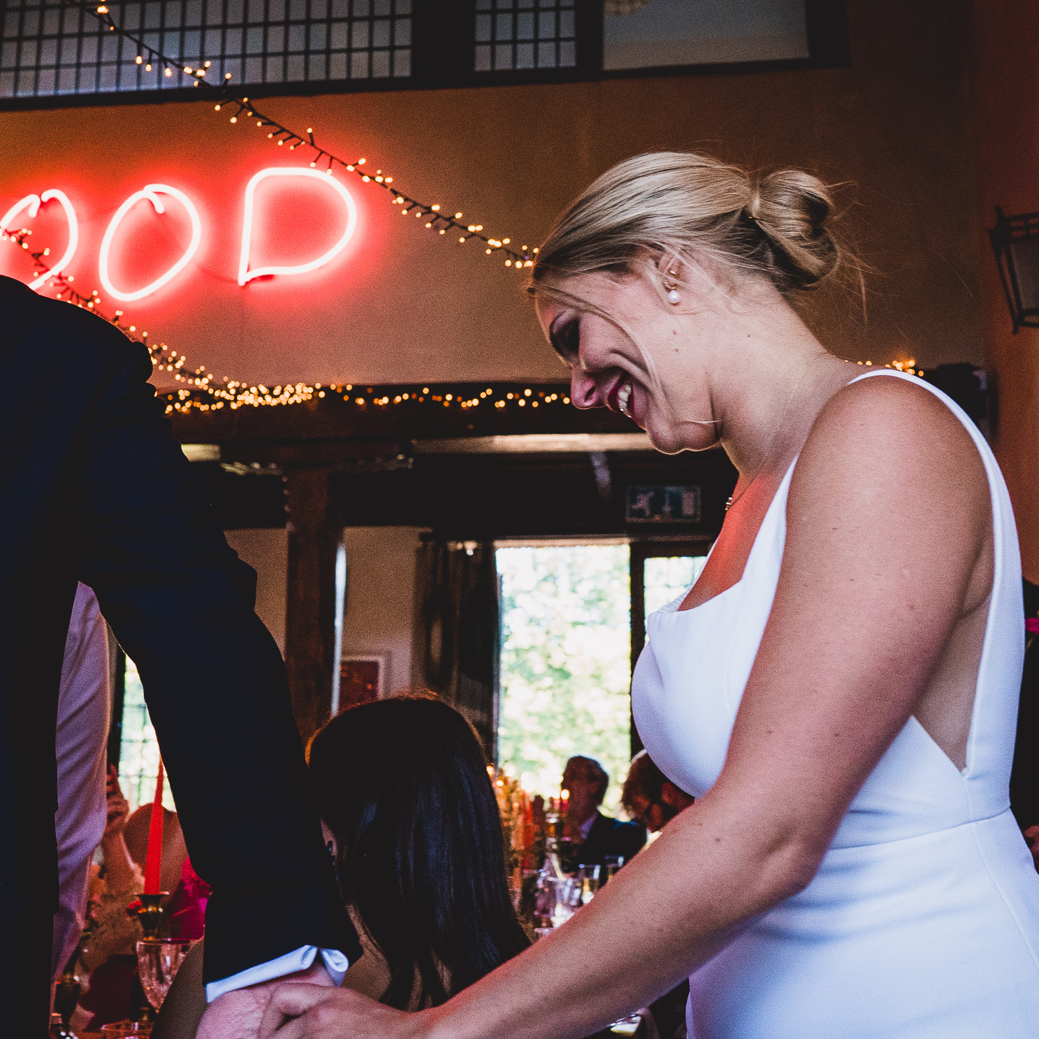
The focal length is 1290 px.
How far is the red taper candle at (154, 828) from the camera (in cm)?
232.7
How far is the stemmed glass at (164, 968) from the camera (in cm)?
189.3
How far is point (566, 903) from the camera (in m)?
3.586
